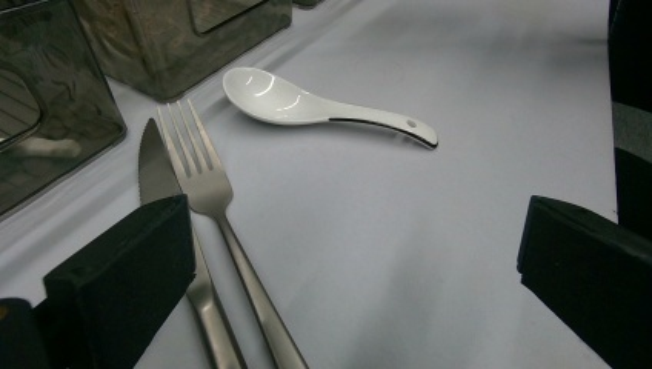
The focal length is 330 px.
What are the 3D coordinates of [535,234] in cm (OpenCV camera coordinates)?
(4.8, 1.1, 7.6)

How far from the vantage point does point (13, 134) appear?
0.145 m

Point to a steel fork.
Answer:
(205,172)

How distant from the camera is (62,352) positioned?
0.172 feet

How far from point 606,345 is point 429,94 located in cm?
20.8

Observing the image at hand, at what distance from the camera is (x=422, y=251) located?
0.161 metres

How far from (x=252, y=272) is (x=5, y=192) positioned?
11.8cm

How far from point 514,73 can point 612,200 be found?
0.436ft

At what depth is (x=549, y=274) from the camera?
0.243 feet

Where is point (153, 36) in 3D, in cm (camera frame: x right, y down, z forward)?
(-9.7, -8.3, 18.5)

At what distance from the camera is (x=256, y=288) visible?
0.461 feet

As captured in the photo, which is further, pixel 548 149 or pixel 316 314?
pixel 548 149

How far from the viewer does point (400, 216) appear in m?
0.174

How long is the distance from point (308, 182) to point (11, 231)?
0.138 m

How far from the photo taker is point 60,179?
0.555ft

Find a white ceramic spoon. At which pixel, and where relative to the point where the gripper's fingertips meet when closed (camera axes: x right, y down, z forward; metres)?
(294, 103), offset (-0.030, -0.060, 0.103)

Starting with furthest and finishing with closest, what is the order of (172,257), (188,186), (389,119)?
(389,119), (188,186), (172,257)

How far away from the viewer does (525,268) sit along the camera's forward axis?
0.079 m

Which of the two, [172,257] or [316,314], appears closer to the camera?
[172,257]
